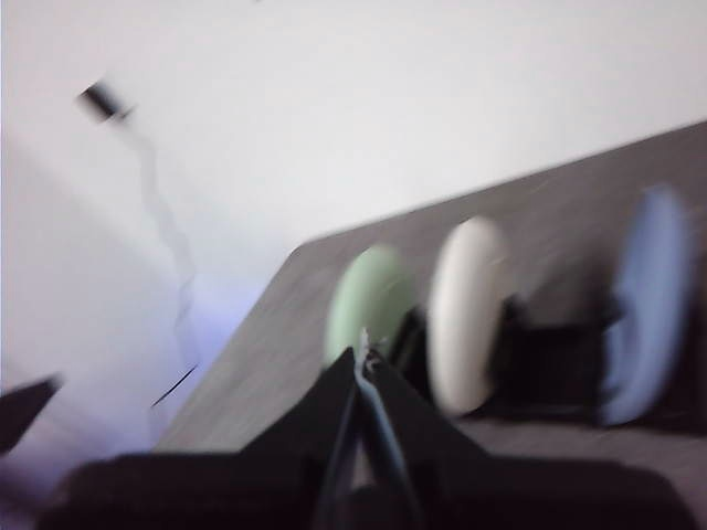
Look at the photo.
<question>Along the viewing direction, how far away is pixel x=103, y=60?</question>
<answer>103.0 centimeters</answer>
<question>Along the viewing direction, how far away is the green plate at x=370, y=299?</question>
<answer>53.7 centimeters</answer>
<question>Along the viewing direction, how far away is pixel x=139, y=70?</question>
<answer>101.4 centimeters</answer>
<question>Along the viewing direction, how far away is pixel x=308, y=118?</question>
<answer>93.7 centimeters</answer>
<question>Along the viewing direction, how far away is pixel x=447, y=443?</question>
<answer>8.3 centimeters</answer>
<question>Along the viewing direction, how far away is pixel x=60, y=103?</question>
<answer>117.5 centimeters</answer>
